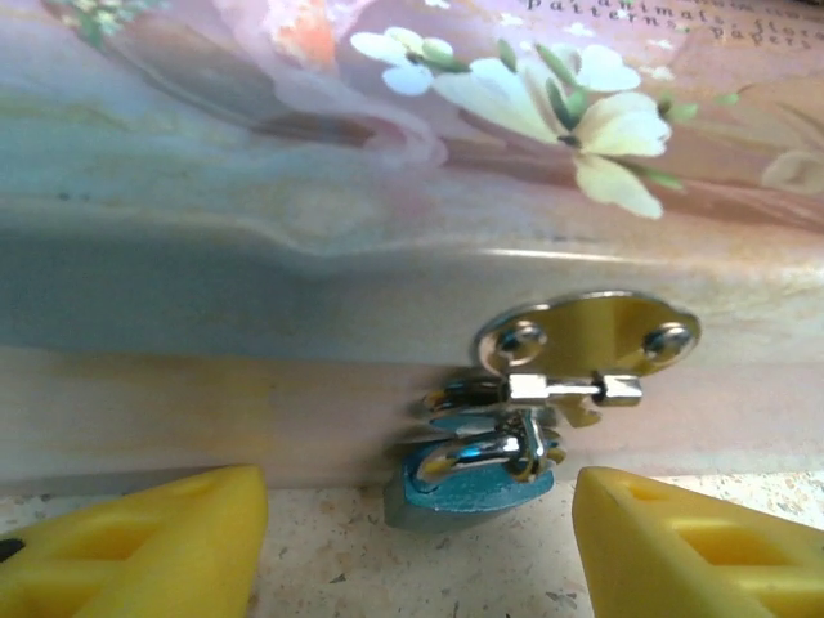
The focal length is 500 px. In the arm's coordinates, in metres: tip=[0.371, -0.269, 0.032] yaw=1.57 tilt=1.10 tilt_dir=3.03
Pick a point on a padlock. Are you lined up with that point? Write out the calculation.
Padlock: pixel (466, 479)
Where the gripper would land, going straight down: (418, 492)
Gap right in the image ≈ 0.007 m
Gap up in the image ≈ 0.002 m
Image right, in the arm's axes = (cos(yaw), sin(yaw)) = (cos(1.57), sin(1.57)) = (0.001, 1.000)
Image up, in the arm's axes = (-sin(yaw), cos(yaw)) = (-1.000, 0.001)
Move = gap right · image right + gap up · image up = 0.007 · (0.001, 1.000) + 0.002 · (-1.000, 0.001) = (-0.002, 0.007) m
Goal = tip + move = (0.371, -0.269) + (-0.002, 0.007) = (0.369, -0.262) m
Distance to move = √((-0.002)² + 0.007²) = 0.007 m
Lined up (within 0.02 m)? 0.007 < 0.02, so yes
